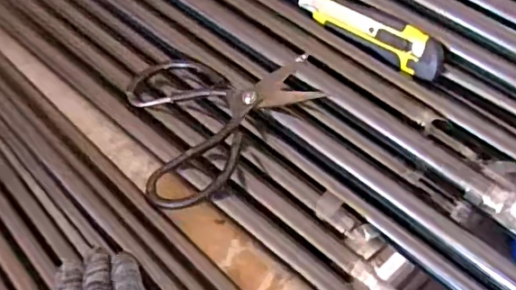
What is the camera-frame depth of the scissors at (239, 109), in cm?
50.6
